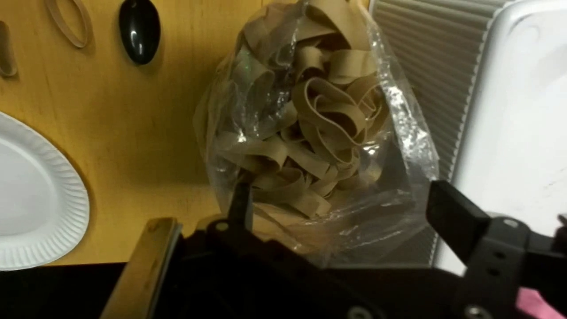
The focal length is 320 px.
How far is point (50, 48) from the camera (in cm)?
29.6
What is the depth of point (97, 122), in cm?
33.4
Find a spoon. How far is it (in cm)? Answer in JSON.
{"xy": [140, 32], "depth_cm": 28.1}
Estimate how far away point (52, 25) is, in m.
0.287
